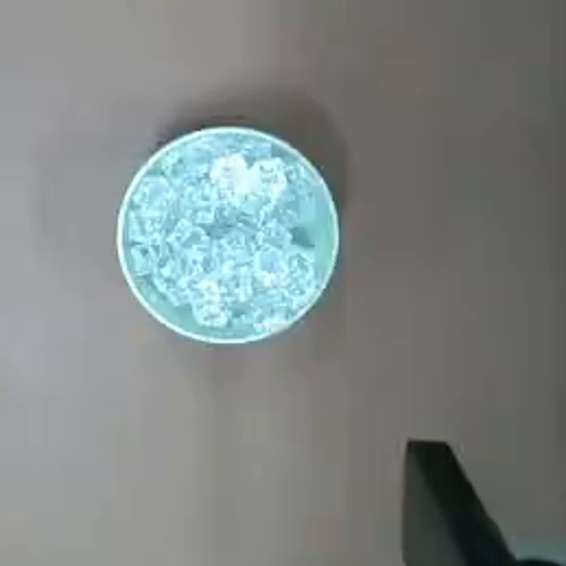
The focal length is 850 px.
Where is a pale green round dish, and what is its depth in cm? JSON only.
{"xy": [228, 219], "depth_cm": 52.9}
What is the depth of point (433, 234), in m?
0.573
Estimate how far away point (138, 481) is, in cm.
59.4
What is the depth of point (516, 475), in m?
0.596
